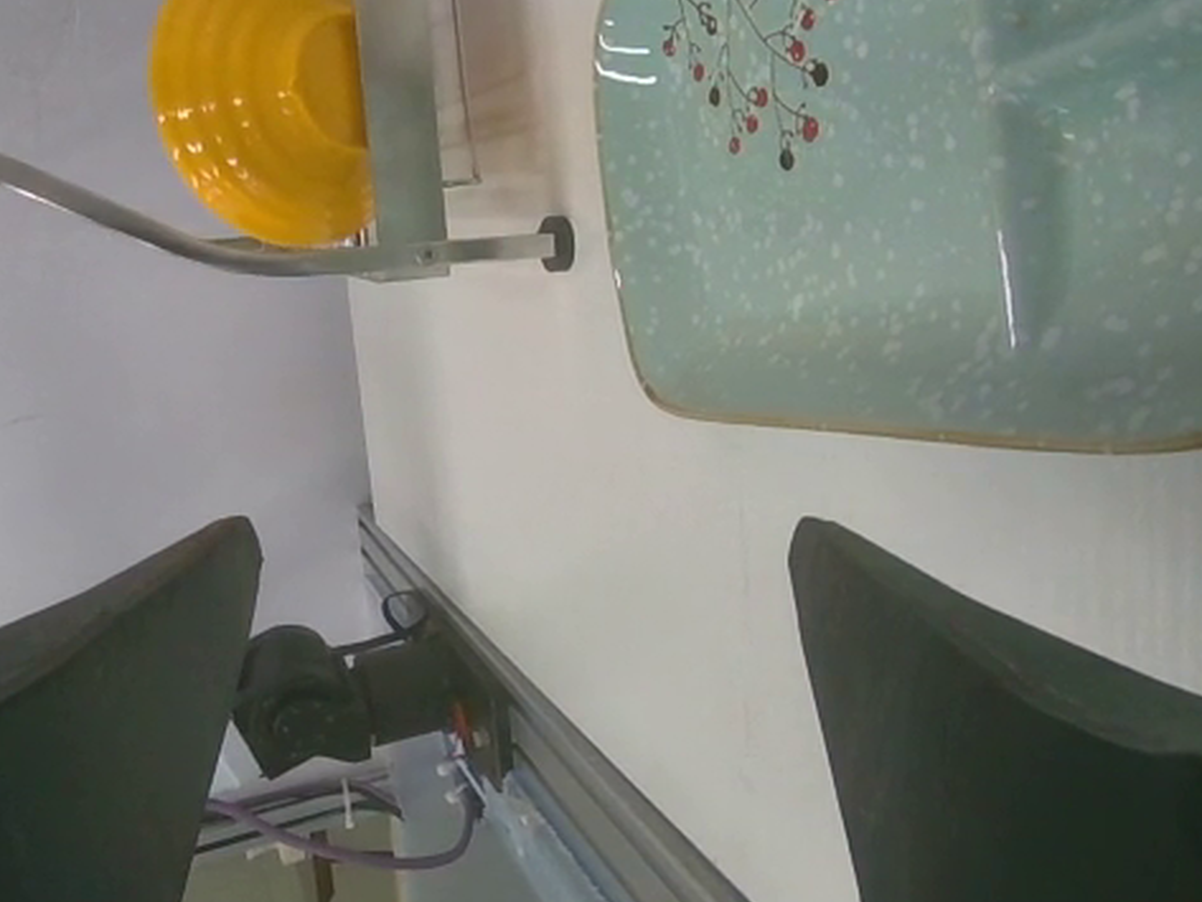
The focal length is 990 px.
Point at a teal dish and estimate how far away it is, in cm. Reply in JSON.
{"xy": [966, 87], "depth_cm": 19.9}
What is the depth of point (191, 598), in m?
0.119
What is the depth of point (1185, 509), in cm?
17.8
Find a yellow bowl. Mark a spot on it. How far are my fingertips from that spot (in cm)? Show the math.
Where the fingertips would meet: pixel (517, 542), depth ≈ 14.9 cm
Yellow bowl: pixel (255, 57), depth ≈ 37.7 cm
Forward = object depth - fingertip depth = 37.7 - 14.9 = 22.8 cm
Right of the fingertips ≈ -10.2 cm
Down from the fingertips ≈ -15.8 cm
Total distance = sqrt(forward^2 + right^2 + down^2) = sqrt(22.8^2 + (-10.2)^2 + (-15.8)^2) = 29.6 cm
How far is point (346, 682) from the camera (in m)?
0.632
